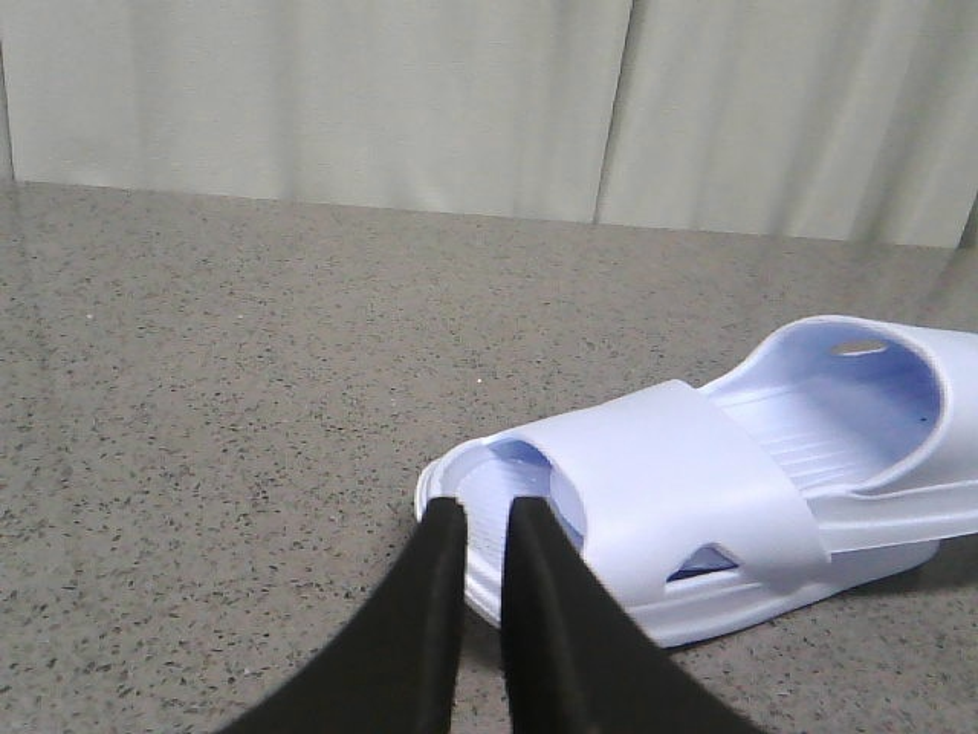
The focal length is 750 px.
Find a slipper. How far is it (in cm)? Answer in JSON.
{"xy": [735, 500], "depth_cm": 25.0}
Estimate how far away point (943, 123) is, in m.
0.692
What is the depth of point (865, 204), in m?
0.717
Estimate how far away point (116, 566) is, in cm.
25.9
